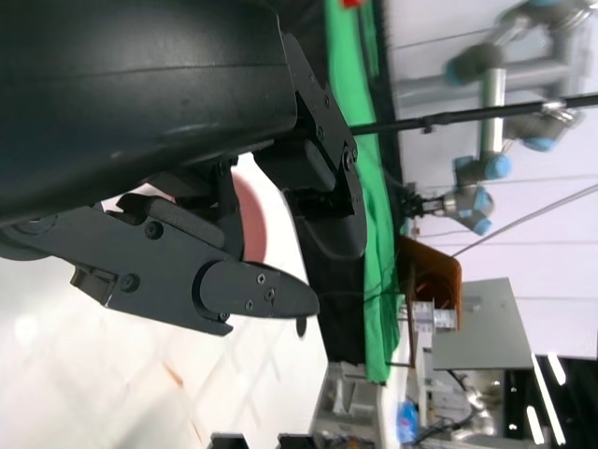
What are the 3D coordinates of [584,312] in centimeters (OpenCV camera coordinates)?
(145.1, 45.7, 189.7)

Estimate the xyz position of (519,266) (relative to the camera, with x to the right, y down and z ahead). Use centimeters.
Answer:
(112.2, 21.7, 191.9)

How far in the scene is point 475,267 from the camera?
1979mm

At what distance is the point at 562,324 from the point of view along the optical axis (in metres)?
1.945

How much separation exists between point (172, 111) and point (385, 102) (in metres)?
1.213

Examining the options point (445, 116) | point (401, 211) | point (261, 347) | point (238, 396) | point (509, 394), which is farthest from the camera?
point (509, 394)

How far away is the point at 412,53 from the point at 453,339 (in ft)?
4.283

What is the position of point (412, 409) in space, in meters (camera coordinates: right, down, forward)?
(0.435, 0.740, 1.473)

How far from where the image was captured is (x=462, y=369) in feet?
4.258

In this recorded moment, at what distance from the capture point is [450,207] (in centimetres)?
125.3

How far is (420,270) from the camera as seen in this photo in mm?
1172

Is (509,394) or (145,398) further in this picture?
(509,394)

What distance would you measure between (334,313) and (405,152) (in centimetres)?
108.0

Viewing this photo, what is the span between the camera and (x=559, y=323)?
194.9 centimetres

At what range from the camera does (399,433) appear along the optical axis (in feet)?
4.457

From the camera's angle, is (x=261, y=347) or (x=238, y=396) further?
(x=261, y=347)

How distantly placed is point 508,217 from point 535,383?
376.6 cm

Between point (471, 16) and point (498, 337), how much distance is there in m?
1.382

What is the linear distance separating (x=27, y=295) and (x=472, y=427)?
8.384 feet

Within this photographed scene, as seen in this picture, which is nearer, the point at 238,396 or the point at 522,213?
the point at 238,396

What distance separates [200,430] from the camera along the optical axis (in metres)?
0.423

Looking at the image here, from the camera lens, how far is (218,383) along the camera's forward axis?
0.464 meters

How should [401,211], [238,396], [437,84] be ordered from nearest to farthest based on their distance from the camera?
1. [238,396]
2. [401,211]
3. [437,84]
